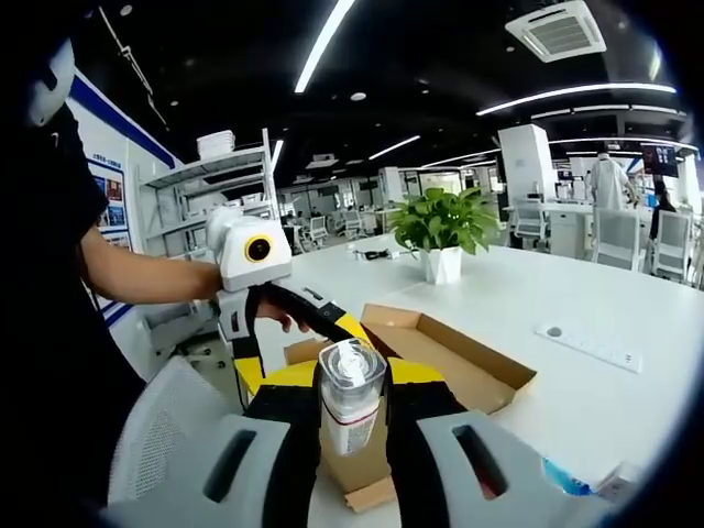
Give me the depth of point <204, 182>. Around 3.300 m
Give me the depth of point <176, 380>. Around 0.229 m
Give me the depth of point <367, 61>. Around 2.009 m
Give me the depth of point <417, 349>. Around 0.369 m
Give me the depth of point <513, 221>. Around 2.822 m
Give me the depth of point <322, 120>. Around 3.623 m
